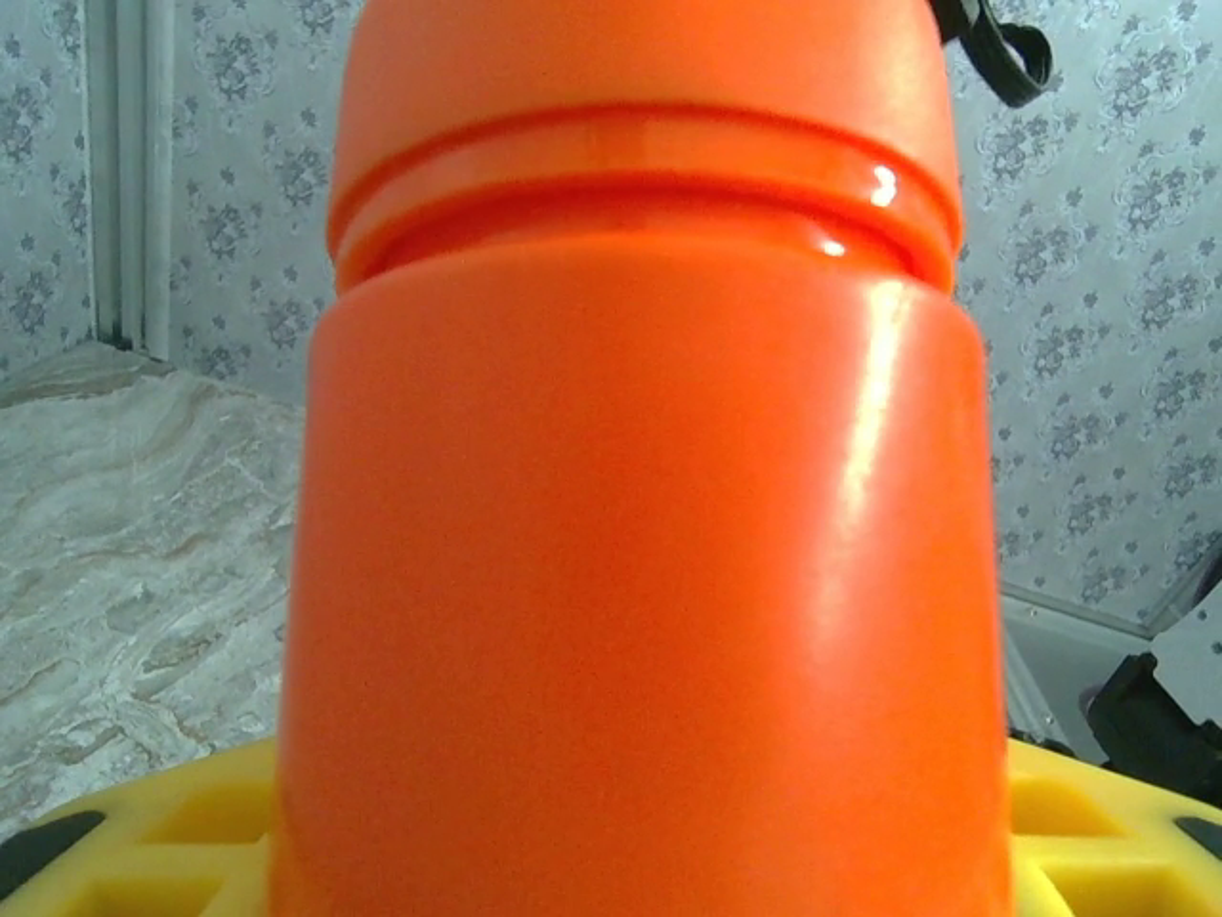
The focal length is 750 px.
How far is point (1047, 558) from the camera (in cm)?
71.9
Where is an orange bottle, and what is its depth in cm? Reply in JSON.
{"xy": [642, 631], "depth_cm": 4.6}
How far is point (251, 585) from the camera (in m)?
0.440
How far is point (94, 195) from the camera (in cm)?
58.3
